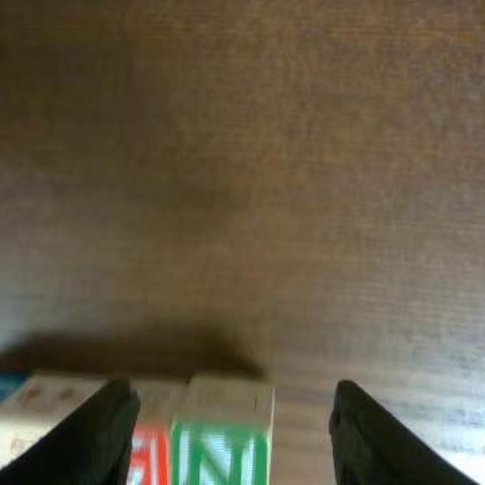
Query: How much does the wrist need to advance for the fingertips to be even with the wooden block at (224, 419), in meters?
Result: 0.027
